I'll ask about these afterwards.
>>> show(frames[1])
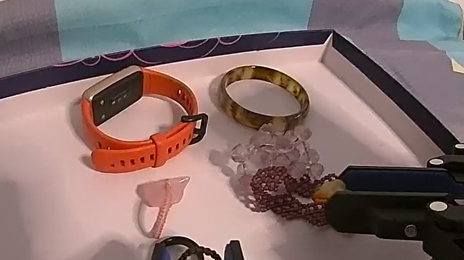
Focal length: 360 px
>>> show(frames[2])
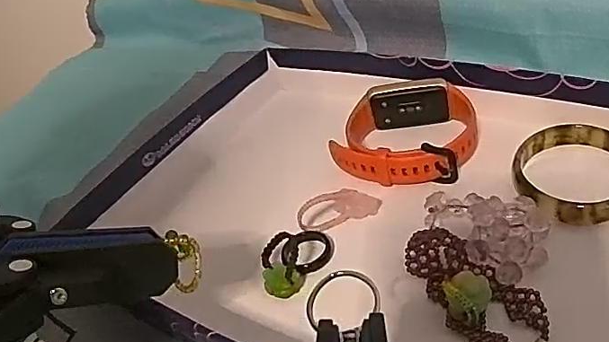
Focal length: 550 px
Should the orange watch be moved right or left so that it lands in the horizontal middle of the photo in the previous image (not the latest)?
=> right
